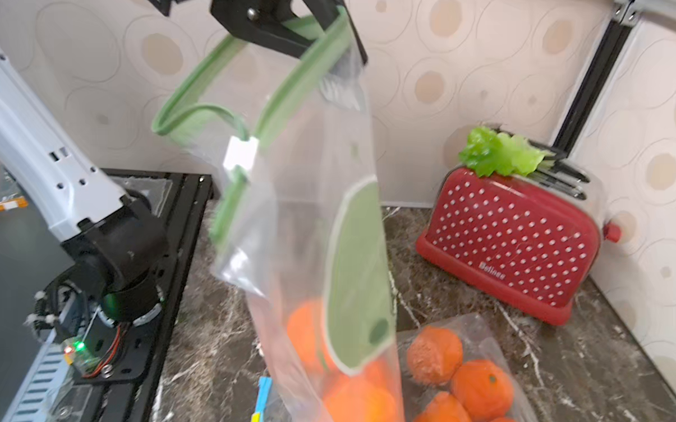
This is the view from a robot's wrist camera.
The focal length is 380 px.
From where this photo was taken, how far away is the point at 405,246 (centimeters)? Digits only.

68.1

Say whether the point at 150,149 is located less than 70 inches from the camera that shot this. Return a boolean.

true

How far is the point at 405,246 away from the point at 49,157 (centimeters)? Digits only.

49.3

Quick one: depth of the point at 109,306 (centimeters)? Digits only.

48.3

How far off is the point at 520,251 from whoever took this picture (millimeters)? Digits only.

529

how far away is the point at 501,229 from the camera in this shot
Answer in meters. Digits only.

0.534

